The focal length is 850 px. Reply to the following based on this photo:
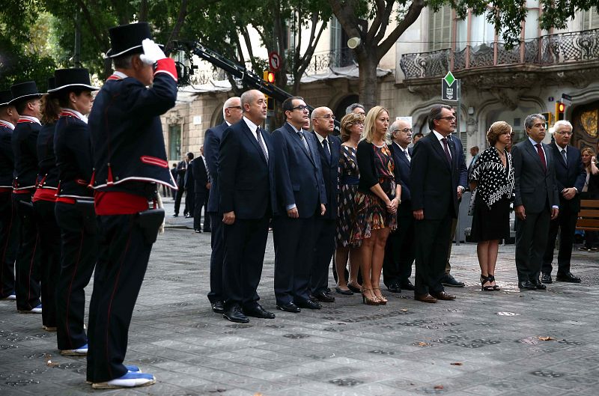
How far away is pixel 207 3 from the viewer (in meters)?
23.0

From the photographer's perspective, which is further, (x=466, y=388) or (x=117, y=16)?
(x=117, y=16)

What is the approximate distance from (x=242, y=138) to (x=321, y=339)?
2.22 m

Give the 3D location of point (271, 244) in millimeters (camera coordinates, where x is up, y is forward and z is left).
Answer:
(-977, 17781, 591)

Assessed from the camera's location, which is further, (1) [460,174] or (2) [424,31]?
(2) [424,31]

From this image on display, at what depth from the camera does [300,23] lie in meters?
27.2

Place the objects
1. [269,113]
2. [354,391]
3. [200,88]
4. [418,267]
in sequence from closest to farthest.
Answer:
1. [354,391]
2. [418,267]
3. [269,113]
4. [200,88]

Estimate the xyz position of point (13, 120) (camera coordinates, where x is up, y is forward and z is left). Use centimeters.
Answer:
(84, 926, 314)

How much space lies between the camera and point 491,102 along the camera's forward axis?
30.0m

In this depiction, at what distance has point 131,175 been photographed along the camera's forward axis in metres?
5.25

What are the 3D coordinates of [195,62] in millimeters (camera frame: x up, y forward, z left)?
(6564, 40938, 5059)

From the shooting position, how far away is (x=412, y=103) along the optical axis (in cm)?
3241

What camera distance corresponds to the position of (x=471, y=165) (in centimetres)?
1166

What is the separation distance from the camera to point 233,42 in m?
30.0

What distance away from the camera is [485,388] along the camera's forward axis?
17.4 feet

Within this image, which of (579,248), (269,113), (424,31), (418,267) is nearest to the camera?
(418,267)

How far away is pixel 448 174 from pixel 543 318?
1970 mm

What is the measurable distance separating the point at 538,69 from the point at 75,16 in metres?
14.8

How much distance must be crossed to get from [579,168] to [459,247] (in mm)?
5793

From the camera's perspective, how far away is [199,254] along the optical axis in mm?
14867

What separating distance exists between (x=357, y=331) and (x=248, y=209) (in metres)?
1.60

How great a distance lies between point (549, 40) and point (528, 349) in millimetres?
22990

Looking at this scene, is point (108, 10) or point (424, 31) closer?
point (108, 10)
